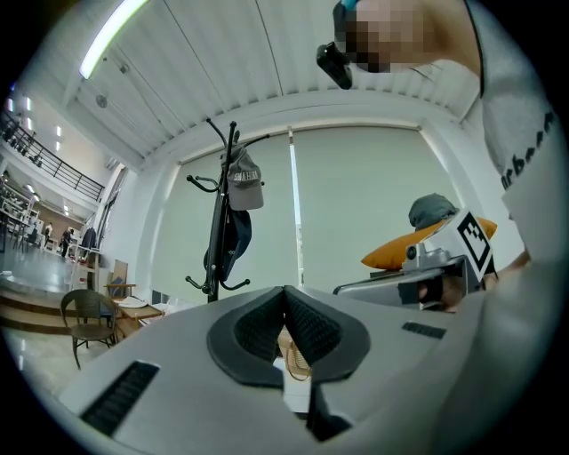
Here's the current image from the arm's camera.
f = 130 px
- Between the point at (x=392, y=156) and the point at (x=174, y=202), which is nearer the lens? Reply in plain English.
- Depth-wise, of the point at (x=174, y=202) and the point at (x=392, y=156), the nearer is the point at (x=392, y=156).
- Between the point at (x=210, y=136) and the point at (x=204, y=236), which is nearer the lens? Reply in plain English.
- Depth-wise, of the point at (x=204, y=236) and the point at (x=210, y=136), the nearer is the point at (x=204, y=236).
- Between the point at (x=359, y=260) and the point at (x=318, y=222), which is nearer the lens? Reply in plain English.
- Depth-wise, of the point at (x=318, y=222) and the point at (x=359, y=260), the nearer is the point at (x=359, y=260).
